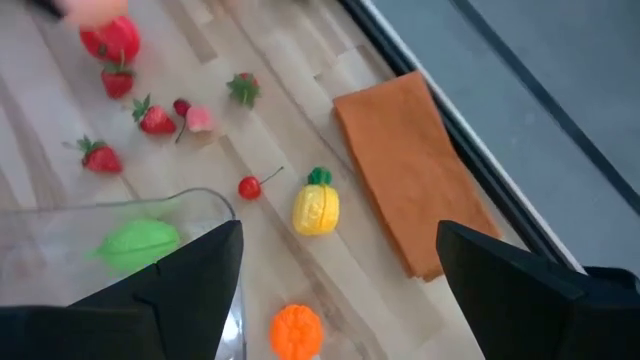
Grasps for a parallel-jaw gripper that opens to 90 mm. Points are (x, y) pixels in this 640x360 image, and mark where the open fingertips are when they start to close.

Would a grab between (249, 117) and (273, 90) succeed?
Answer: No

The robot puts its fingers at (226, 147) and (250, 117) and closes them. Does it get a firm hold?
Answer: No

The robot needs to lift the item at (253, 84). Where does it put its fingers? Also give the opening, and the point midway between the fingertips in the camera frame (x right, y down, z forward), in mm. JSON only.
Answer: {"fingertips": [[231, 105], [259, 79]], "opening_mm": 48, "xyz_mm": [-90, -106, 394]}

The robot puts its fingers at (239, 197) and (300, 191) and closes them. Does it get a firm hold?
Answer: No

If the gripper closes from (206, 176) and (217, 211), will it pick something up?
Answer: No

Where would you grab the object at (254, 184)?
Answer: [[230, 197], [269, 184]]

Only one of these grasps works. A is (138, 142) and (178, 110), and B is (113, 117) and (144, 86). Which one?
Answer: A

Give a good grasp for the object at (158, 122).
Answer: [[136, 137], [171, 107]]

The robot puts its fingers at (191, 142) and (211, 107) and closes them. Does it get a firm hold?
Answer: Yes

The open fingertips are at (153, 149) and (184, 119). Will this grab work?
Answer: No

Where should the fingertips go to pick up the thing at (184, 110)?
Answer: [[167, 97], [219, 140]]

